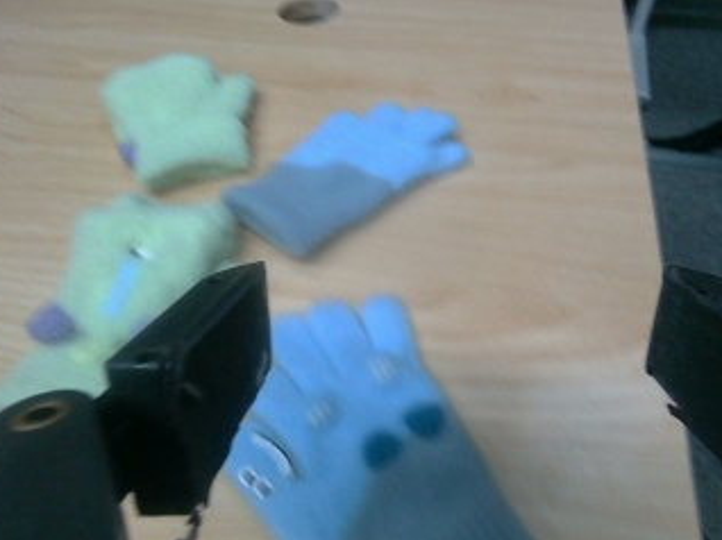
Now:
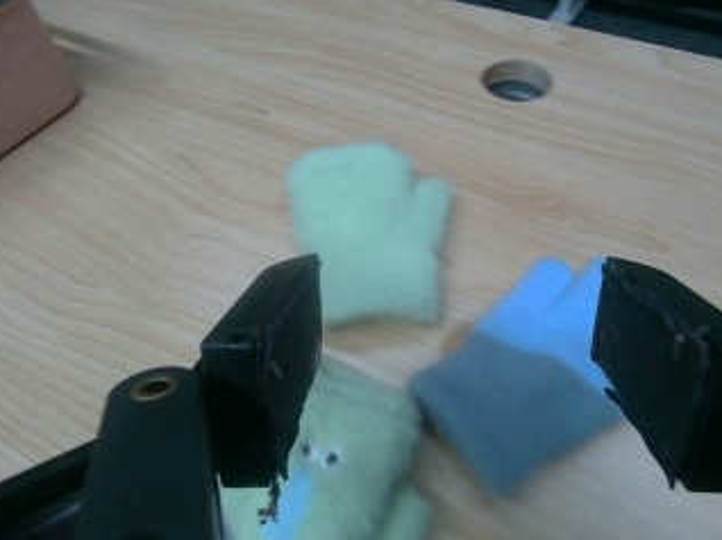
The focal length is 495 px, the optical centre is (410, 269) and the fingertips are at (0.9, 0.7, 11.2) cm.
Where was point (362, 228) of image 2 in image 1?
[173, 112]
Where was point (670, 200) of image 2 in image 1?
[435, 64]
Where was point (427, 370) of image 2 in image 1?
[240, 187]
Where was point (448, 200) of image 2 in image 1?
[251, 87]
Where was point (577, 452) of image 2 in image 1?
[372, 222]
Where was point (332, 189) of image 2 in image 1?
[145, 92]
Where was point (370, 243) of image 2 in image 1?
[182, 120]
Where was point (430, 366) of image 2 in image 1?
[241, 185]
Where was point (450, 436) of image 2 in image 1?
[263, 229]
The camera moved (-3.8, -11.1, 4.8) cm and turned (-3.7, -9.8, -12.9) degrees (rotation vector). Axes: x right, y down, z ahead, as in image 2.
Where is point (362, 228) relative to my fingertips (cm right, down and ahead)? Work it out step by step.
Same point in image 1: (173, 112)
Lens distortion: small
Corrected for the turn = (173, 112) rotated by (3.7, 9.8, 12.9) degrees = (307, 48)
Parallax in y = 48 − 228 = -180 px
Pixels from centre = 48 − 269 = -221 px
Depth = (focal length × move down − pixels from centre × move ahead) ÷ parallax = (495 × (-11.1) − (-221) × 4.8) ÷ (-180) = (-5494.5 − (-1060.8)) ÷ (-180) = -4433.7 ÷ (-180) = 24.6 cm
Right of the camera = (x − centre x) × depth ÷ focal length = (362 − 410) × 24.6 ÷ 495 = -2.4 cm
Down from the camera = (y − centre y) × depth ÷ focal length = (228 − 269) × 24.6 ÷ 495 = -2.0 cm
Offset = (right, down, depth) − fingertips = (-2.4, -2.0, 24.6) − (0.9, 0.7, 11.2) = (-3.3, -2.7, 13.4) cm
Would closing now pinch that exact spot? no
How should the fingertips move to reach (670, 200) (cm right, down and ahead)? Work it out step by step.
Same point in image 1: (435, 64)
Lens distortion: small
Corrected for the turn = (435, 64) rotated by (3.7, 9.8, 12.9) degrees = (575, 40)
Parallax in y = 40 − 200 = -160 px
Pixels from centre = 40 − 269 = -229 px
Depth = (focal length × move down − pixels from centre × move ahead) ÷ parallax = (495 × (-11.1) − (-229) × 4.8) ÷ (-160) = (-5494.5 − (-1099.2)) ÷ (-160) = -4395.3 ÷ (-160) = 27.5 cm
Right of the camera = (x − centre x) × depth ÷ focal length = (670 − 410) × 27.5 ÷ 495 = 14.4 cm
Down from the camera = (y − centre y) × depth ÷ focal length = (200 − 269) × 27.5 ÷ 495 = -3.8 cm
Offset = (right, down, depth) − fingertips = (14.4, -3.8, 27.5) − (0.9, 0.7, 11.2) = (13.5, -4.5, 16.3) cm
Would closing now pinch that exact spot? no
